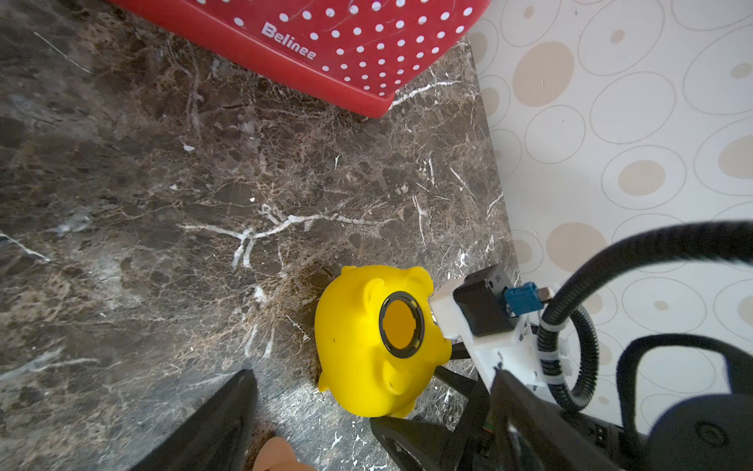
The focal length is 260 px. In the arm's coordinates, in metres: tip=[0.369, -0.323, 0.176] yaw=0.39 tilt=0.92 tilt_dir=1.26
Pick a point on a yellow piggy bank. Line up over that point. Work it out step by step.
Yellow piggy bank: at (382, 347)
Where the gripper would land: (244, 331)
Offset right in the image ≈ 0.067 m
Offset up in the image ≈ -0.006 m
Image right, in the arm's axes = (cos(yaw), sin(yaw)) = (cos(0.39), sin(0.39)) = (0.925, 0.380)
Image up, in the arm's axes = (-sin(yaw), cos(yaw)) = (-0.380, 0.925)
Move = offset right * image right + offset up * image up = 0.067 * (0.925, 0.380) + (-0.006) * (-0.380, 0.925) = (0.064, 0.020) m
New position = tip + move = (0.369, -0.323) + (0.064, 0.020) = (0.433, -0.303) m
Distance to move = sqrt(0.064^2 + 0.020^2) = 0.067 m
Lined up to begin with (within 0.02 m)? 0.067 >= 0.02, so no
